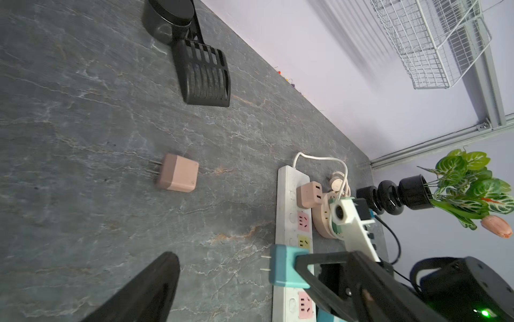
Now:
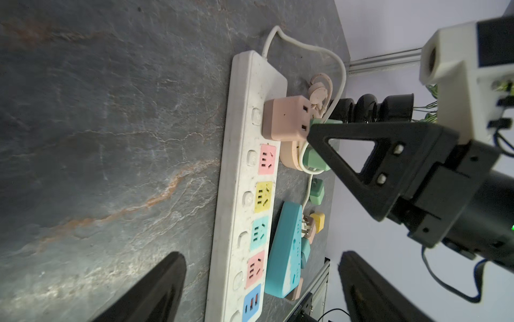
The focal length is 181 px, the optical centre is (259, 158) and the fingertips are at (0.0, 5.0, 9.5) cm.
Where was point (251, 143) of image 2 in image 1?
[291, 210]
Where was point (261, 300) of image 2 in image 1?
out of view
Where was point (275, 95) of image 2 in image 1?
[302, 183]
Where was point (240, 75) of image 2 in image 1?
[282, 176]
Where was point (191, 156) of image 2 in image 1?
[261, 216]
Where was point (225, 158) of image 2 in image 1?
[277, 219]
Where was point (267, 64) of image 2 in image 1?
[296, 170]
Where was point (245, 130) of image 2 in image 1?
[287, 202]
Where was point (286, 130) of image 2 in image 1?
[309, 199]
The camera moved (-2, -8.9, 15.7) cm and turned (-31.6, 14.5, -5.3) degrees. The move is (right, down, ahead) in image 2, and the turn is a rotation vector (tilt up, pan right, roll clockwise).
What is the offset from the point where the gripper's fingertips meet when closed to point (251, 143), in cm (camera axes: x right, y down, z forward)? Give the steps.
In image 1: (291, 210)
Lens distortion: small, but non-square pixels can throw off triangulation
Estimated depth ~ 18.7 cm
Right of the camera ~ -0.8 cm
Down from the camera ~ -1.4 cm
Offset = (right, down, depth) - fingertips = (-0.8, -1.4, 18.7) - (0.0, 5.0, 9.5) = (-0.8, -6.4, 9.2) cm
If I closed now, would that point be between the fingertips? no
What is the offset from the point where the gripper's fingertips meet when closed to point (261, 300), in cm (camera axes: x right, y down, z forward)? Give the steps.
In image 1: out of view, so can't triangulate
Estimated depth ~ 23.8 cm
Right of the camera ~ 0.3 cm
Down from the camera ~ 17.5 cm
Offset = (right, down, depth) - fingertips = (0.3, 17.5, 23.8) - (0.0, 5.0, 9.5) = (0.3, 12.5, 14.3) cm
If I closed now, would that point be between the fingertips? no
